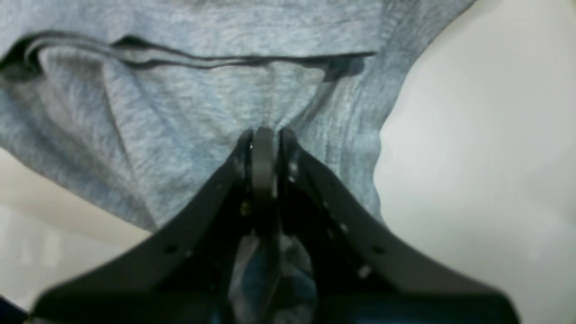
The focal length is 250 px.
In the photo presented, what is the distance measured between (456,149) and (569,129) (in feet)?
0.208

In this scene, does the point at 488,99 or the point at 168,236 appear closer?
the point at 168,236

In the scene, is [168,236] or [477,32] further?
[477,32]

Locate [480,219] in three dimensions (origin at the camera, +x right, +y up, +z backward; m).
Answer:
(0.102, -0.030, -0.130)

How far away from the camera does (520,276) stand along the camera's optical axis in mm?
134

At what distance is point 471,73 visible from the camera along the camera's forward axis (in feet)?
0.408

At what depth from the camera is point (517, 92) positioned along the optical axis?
0.126 meters

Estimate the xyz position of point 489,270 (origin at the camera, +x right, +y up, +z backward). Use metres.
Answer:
(0.110, -0.059, -0.133)

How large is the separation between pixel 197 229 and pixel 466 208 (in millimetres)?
135

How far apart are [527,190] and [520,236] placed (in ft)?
0.085

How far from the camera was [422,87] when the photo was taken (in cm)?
12.6

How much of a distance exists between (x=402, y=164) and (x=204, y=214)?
101mm

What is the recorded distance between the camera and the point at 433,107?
12.6 centimetres

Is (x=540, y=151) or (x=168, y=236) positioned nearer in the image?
(x=168, y=236)

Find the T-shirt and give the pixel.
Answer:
[179, 126]

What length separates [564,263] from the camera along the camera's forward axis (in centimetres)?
13.4

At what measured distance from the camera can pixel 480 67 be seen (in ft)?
0.408

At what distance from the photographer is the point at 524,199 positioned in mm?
130
